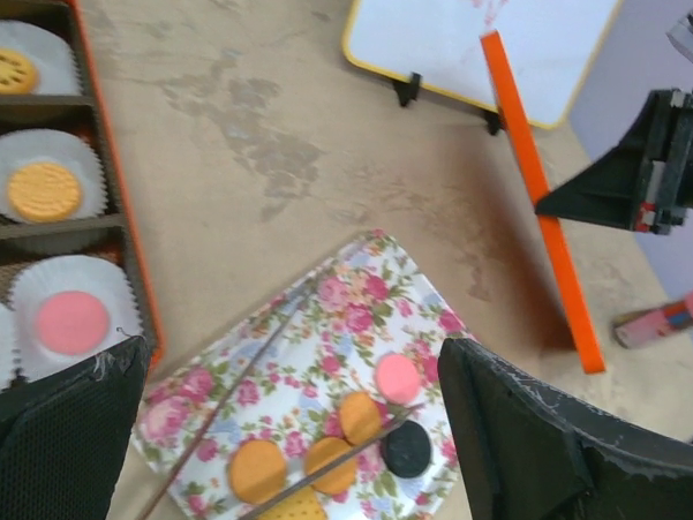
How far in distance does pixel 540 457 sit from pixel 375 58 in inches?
21.59

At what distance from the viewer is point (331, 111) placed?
552mm

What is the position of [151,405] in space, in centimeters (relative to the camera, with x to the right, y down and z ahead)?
(-13.5, 10.0, 33.6)

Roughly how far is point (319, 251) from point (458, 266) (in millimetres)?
167

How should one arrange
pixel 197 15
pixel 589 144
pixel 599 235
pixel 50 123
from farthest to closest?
pixel 589 144
pixel 599 235
pixel 197 15
pixel 50 123

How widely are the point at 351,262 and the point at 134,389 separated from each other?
1.141 ft

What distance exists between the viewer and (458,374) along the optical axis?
14.2cm

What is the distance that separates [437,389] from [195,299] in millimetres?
233

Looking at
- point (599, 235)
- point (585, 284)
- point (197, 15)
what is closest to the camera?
point (197, 15)

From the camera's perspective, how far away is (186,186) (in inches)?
16.82

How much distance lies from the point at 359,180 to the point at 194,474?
32.4 cm

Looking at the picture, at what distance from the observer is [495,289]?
0.56 metres

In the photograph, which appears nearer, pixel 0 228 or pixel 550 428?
pixel 550 428

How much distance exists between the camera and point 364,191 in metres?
0.52

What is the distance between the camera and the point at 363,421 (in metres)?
0.40

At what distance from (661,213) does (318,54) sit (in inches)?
15.87

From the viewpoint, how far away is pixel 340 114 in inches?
21.90

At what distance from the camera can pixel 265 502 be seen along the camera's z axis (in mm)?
341

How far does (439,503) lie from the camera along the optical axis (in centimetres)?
39.8

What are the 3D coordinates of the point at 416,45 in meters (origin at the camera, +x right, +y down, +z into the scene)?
(0.081, -0.250, 0.581)

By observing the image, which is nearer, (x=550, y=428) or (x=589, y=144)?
(x=550, y=428)

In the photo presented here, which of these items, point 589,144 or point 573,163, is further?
point 589,144

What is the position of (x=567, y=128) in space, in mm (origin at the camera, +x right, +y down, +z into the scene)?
(344, -205, 782)
